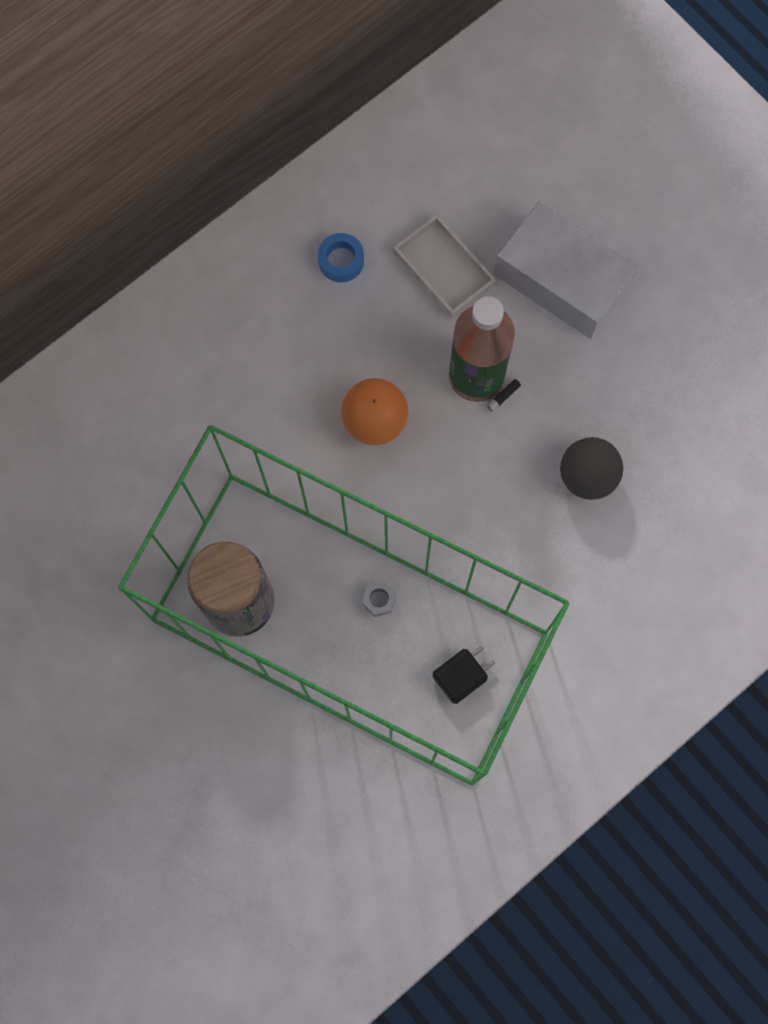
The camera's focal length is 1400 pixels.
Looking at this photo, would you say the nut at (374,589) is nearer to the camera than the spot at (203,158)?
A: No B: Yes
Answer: B
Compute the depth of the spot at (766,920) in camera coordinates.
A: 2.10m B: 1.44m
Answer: A
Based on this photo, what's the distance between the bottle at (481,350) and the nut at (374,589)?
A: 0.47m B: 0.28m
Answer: B
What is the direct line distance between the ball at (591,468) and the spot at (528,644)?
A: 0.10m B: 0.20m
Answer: B
